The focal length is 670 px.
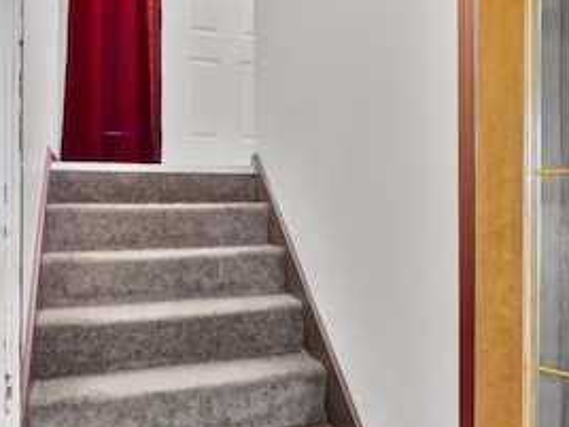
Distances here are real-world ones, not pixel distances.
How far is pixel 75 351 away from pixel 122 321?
164 mm

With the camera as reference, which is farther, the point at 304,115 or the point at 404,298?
the point at 304,115

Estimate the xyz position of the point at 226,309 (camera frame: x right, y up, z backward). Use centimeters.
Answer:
(-19, -33, -240)

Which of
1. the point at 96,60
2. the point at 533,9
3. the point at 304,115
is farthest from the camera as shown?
the point at 96,60

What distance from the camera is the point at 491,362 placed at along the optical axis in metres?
1.30

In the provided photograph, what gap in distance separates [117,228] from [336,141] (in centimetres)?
103

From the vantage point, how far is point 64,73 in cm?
392

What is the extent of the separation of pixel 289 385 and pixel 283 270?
0.58 meters

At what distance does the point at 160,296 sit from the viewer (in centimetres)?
257

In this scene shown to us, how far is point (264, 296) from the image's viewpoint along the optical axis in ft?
8.57

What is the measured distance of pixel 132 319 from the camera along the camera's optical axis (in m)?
2.28

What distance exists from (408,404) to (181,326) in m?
0.88

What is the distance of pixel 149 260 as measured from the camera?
2.56 metres

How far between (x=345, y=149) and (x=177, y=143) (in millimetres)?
2278

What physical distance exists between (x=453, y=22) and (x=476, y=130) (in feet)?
1.13

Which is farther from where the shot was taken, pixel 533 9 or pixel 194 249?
pixel 194 249

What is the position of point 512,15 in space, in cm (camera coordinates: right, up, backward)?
(44, 38, -123)

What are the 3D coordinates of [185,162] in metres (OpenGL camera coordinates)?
(-0.60, 0.32, -4.29)

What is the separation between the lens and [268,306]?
2.43m

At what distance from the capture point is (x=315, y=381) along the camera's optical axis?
7.30 ft

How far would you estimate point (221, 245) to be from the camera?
2.85 m

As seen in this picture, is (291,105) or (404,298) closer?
(404,298)

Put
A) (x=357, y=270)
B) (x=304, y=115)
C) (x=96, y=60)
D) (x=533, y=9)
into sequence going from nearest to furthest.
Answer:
(x=533, y=9), (x=357, y=270), (x=304, y=115), (x=96, y=60)
